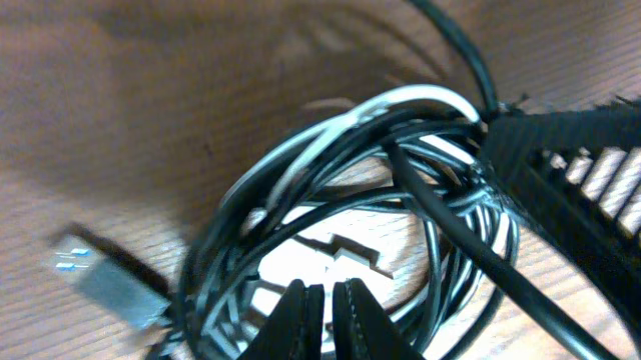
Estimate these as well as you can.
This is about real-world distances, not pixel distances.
Q: Pixel (x=512, y=306) and pixel (x=346, y=296): distance?
A: Approx. 12.6 centimetres
Q: How far does the camera sit from pixel (x=512, y=306)?
A: Approx. 16.4 centimetres
Q: Distance of pixel (x=465, y=212) relative to pixel (x=422, y=23)?
A: Approx. 7.2 centimetres
Q: Find out if pixel (x=346, y=296) is farther than 16 centimetres from the camera
A: No
Q: Please verify whether the lens is less than 8 centimetres from pixel (x=422, y=23).
A: No
